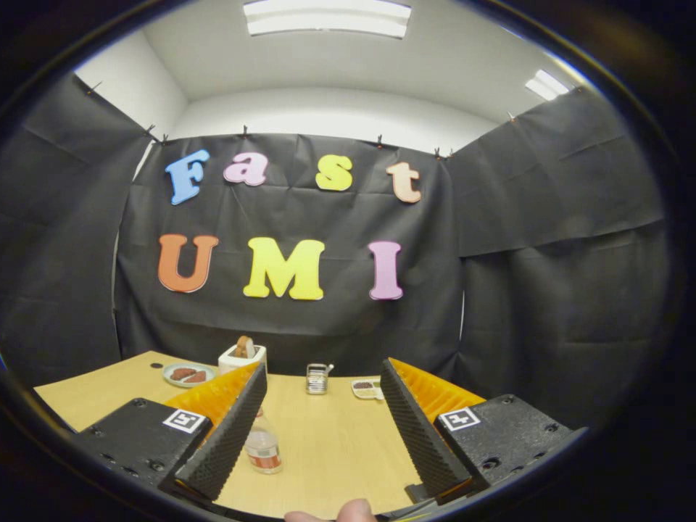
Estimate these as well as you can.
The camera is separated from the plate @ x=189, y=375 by 61.9 cm.
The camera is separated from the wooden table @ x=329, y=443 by 39.4 cm.
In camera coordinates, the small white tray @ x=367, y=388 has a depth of 69.8 cm.
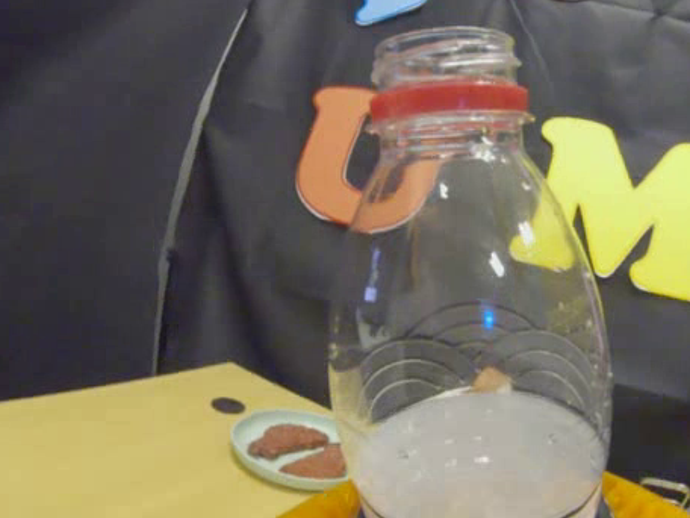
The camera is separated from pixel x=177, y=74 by 116.7 cm.
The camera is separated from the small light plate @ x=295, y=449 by 62.0 cm.
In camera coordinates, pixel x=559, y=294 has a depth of 8.8 cm.
